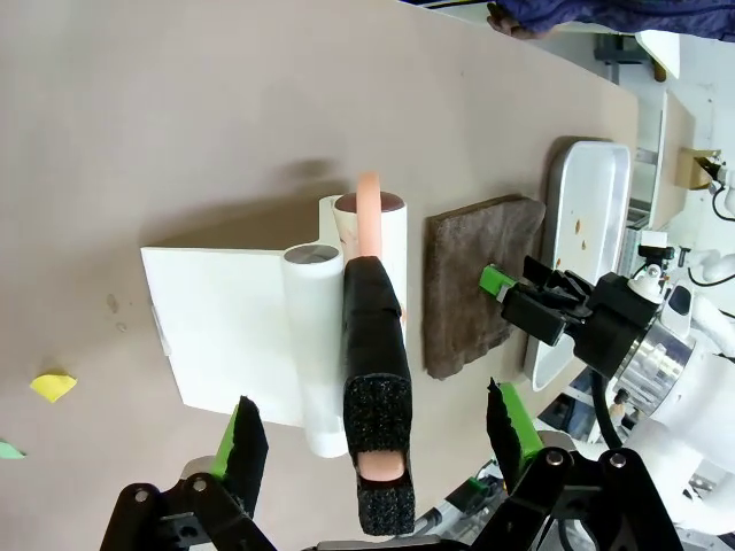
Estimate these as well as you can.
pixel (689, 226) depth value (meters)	2.655
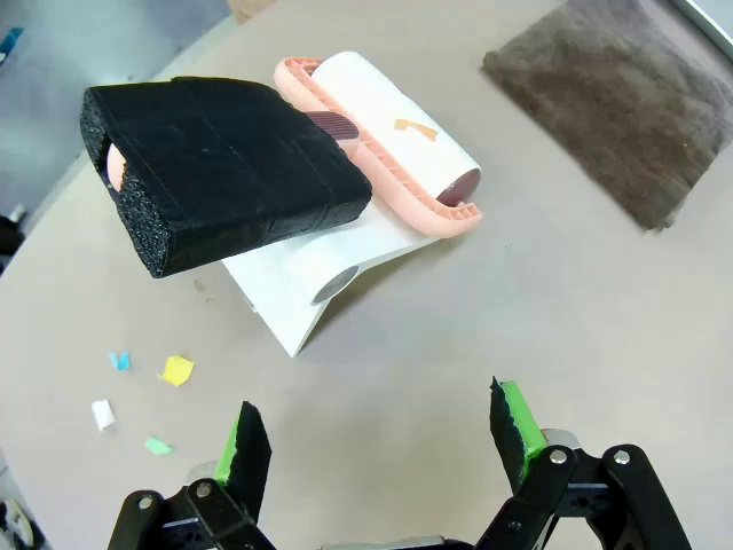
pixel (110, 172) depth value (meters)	0.104
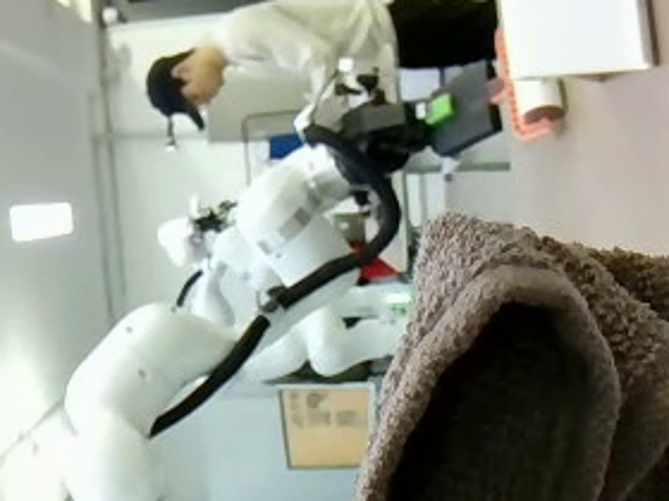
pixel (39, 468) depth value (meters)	4.134
